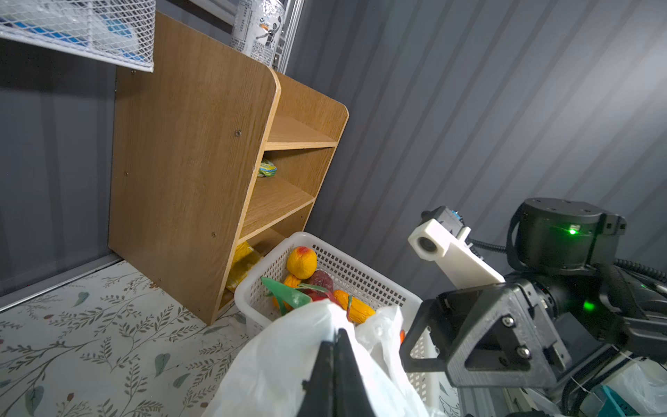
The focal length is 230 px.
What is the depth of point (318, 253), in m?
0.576
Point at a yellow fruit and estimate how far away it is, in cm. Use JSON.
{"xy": [302, 261], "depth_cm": 49.9}
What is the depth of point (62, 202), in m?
0.364
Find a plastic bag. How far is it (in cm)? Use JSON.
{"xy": [299, 329], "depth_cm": 9.8}
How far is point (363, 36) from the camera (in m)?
0.551
